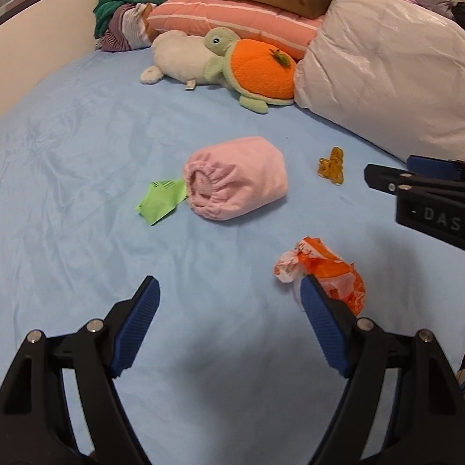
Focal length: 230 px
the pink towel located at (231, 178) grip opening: 0.08 m
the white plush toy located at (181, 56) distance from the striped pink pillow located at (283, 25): 0.23 m
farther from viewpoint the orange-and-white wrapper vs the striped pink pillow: The striped pink pillow
